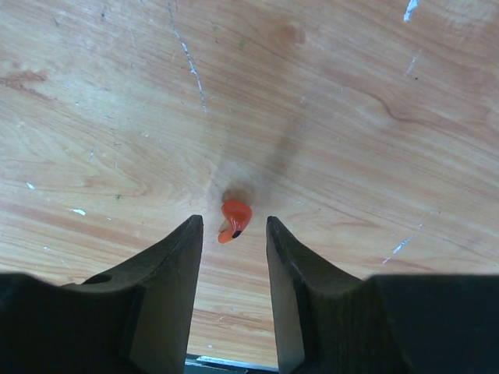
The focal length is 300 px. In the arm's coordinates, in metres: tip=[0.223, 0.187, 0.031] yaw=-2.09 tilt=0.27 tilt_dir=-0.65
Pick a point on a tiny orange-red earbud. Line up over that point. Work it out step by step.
Tiny orange-red earbud: at (238, 213)
Going straight down, the gripper lands at: (234, 207)
Gap right in the picture ≈ 0.002 m
Gap up in the picture ≈ -0.003 m
Picture right, in the arm's axes = (cos(yaw), sin(yaw)) = (cos(-2.09), sin(-2.09)) = (-0.496, -0.868)
Picture up, in the arm's axes = (-sin(yaw), cos(yaw)) = (0.868, -0.496)
Move = gap right × picture right + gap up × picture up = 0.002 × (-0.496, -0.868) + (-0.003) × (0.868, -0.496) = (-0.004, 0.000) m
Target = tip + move = (0.223, 0.187) + (-0.004, 0.000) = (0.219, 0.187) m
Distance to move = √((-0.004)² + 0.000²) = 0.004 m
Lined up already (within 0.02 m)? 0.004 < 0.02, so yes
